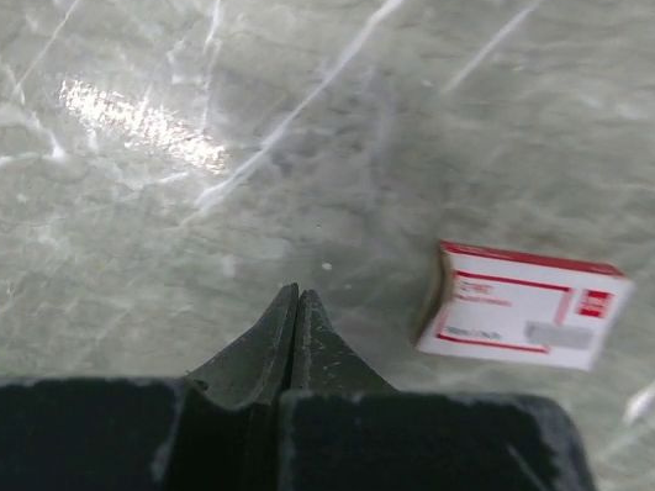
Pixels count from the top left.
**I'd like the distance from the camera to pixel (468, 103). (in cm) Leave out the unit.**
15.1

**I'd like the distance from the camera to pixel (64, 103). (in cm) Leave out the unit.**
14.3

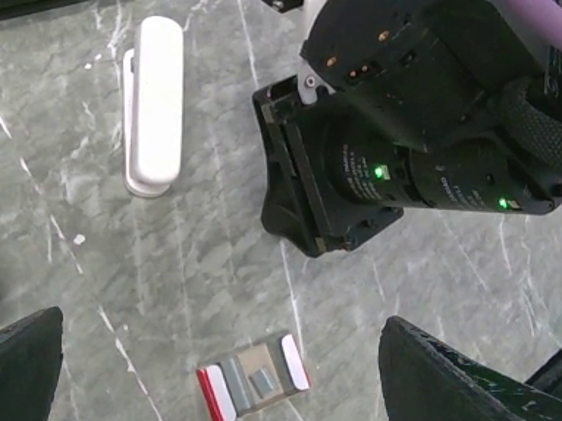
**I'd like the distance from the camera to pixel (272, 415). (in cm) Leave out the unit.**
36.4

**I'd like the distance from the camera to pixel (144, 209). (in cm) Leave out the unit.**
37.2

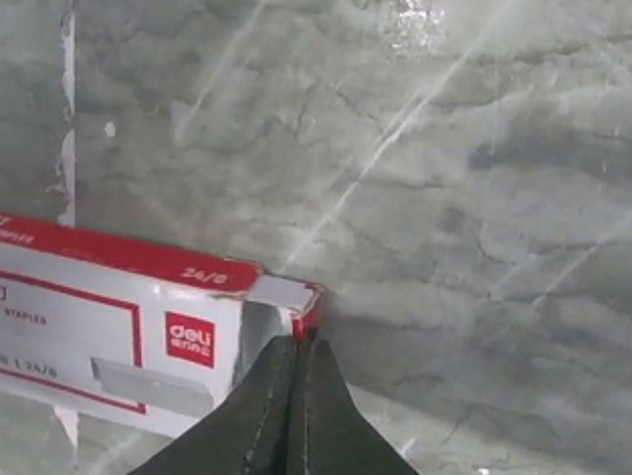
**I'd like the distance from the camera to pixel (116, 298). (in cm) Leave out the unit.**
14.9

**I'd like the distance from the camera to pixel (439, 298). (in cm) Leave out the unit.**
13.7

